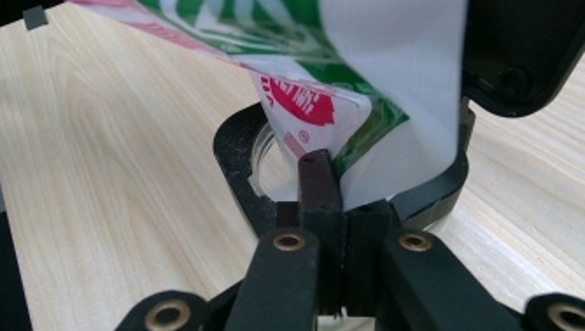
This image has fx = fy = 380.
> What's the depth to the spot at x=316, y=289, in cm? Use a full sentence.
Looking through the camera, the spot at x=316, y=289 is about 6.0 centimetres away.
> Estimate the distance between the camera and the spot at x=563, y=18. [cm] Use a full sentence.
The z-distance from the camera to the spot at x=563, y=18 is 9.2 centimetres.
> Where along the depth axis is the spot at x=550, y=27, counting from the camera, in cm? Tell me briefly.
The spot at x=550, y=27 sits 9.6 centimetres from the camera.
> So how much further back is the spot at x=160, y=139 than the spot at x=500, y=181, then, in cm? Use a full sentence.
The camera's distance to the spot at x=160, y=139 is greater than its distance to the spot at x=500, y=181 by 5.6 centimetres.
